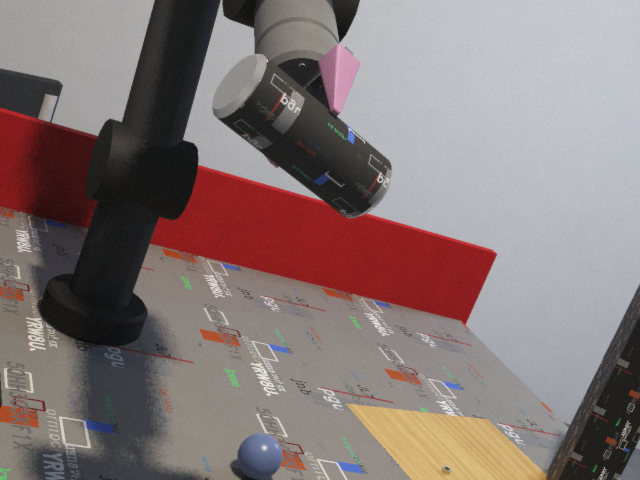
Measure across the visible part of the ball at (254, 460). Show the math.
Actual size ≈ 4.1 cm
Edges: (243, 472), (275, 440)
Size in the image = sqrt((275 - 243)^2 + (472 - 440)^2) = 45 px
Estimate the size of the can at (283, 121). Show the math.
Actual size ≈ 14.0 cm
Edges: (226, 75), (381, 199)
Size in the image = sqrt((381 - 226)^2 + (199 - 75)^2) = 198 px
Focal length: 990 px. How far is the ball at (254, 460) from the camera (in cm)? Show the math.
Distance = focal length * actual size / size in the image = 990 * 4.1 / 45 = 90.2 cm
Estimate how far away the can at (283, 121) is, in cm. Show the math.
Distance = focal length * actual size / size in the image = 990 * 14.0 / 198 = 70.0 cm
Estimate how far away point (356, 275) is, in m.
1.60
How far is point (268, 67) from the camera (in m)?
0.66
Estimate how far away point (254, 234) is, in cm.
151.7
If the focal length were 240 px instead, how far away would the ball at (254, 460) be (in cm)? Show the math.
Distance = focal length * actual size / size in the image = 240 * 4.1 / 45 = 21.9 cm
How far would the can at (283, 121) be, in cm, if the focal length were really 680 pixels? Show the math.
Distance = focal length * actual size / size in the image = 680 * 14.0 / 198 = 48.1 cm
